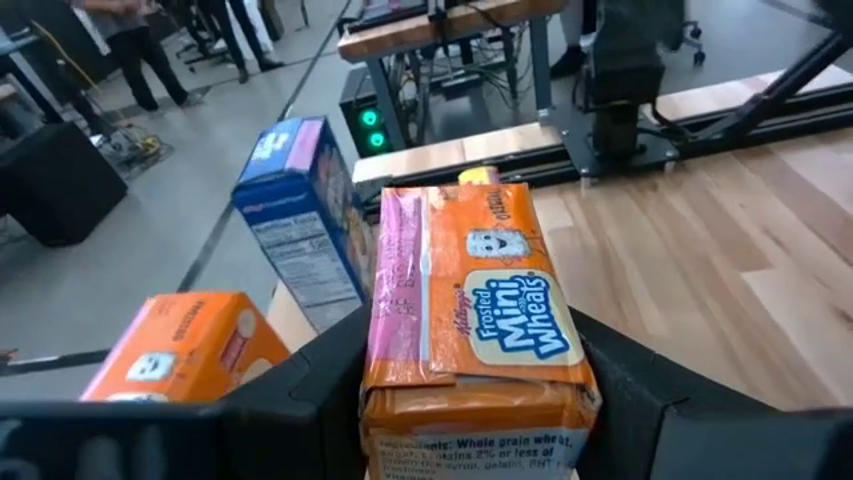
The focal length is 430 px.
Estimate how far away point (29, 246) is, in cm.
286.5
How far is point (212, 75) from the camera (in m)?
5.03
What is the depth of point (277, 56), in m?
4.87
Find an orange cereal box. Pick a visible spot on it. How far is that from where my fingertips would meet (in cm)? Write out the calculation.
Where the fingertips would meet: pixel (469, 319), depth ≈ 11.0 cm
Orange cereal box: pixel (481, 402), depth ≈ 7.0 cm
Ahead = object depth - fingertip depth = 7.0 - 11.0 = -4.0 cm
Right of the fingertips ≈ -0.2 cm
Down from the fingertips ≈ 0.7 cm
Total distance = sqrt(ahead^2 + right^2 + down^2) = sqrt((-4.0)^2 + (-0.2)^2 + 0.7^2) = 4.1 cm
